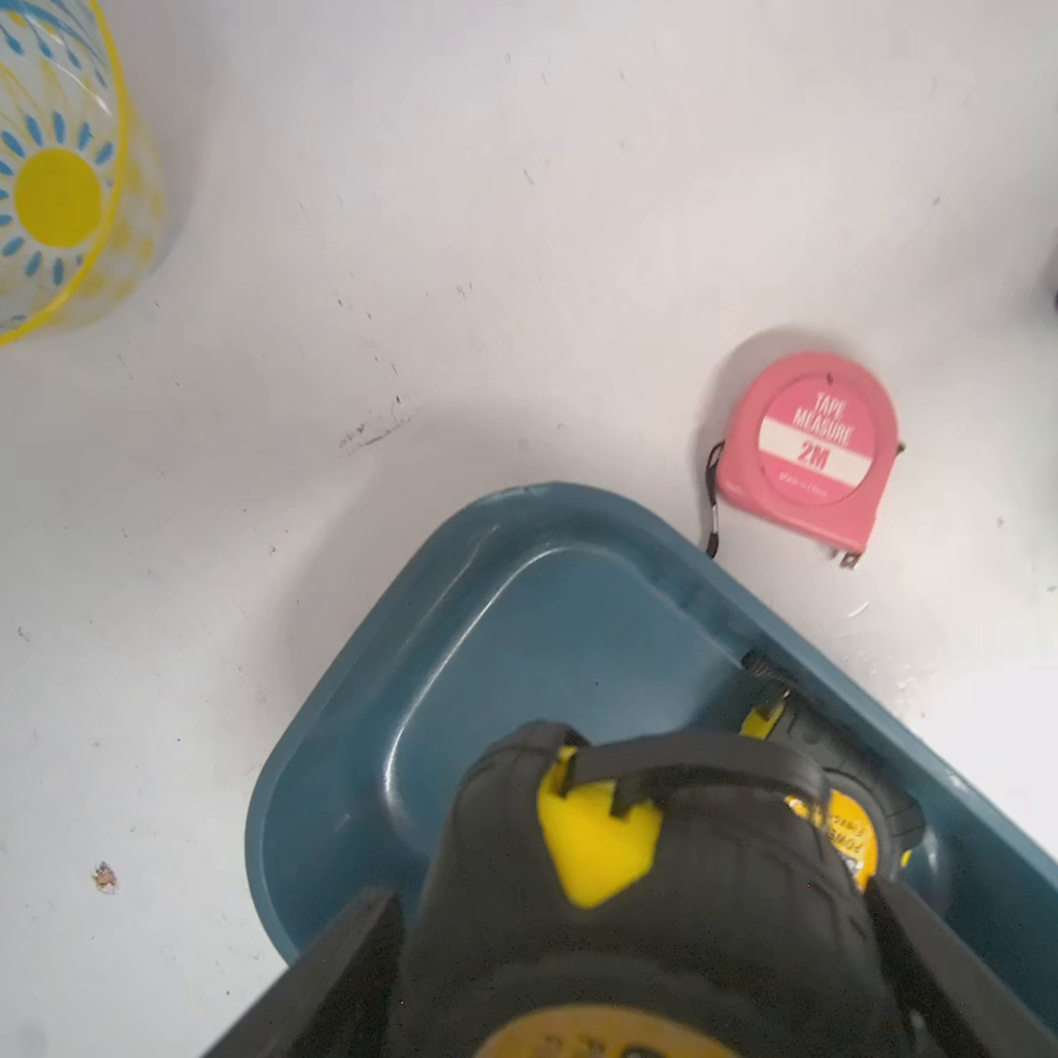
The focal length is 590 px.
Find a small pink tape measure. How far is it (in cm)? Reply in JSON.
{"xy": [800, 465], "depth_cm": 21.4}
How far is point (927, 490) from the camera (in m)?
0.234
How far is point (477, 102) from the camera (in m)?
0.227
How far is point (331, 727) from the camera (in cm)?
19.0
